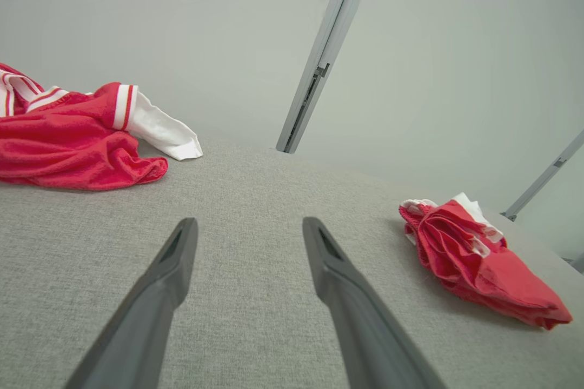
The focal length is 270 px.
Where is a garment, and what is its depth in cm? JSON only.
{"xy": [464, 252], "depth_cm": 24.5}
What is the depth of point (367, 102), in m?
0.782
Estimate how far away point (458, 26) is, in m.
0.678
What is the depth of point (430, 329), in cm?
22.4
